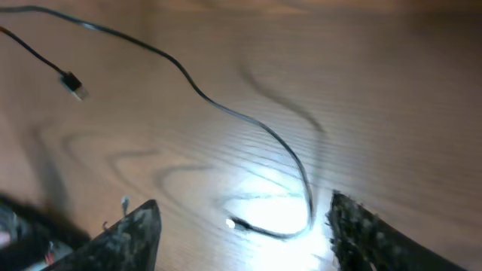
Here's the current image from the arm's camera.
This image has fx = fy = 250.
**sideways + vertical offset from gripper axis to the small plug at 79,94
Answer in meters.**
Move 0.252 meters to the left and 0.030 meters down.

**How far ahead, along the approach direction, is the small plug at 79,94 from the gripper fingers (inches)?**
Estimated 11.8 inches.

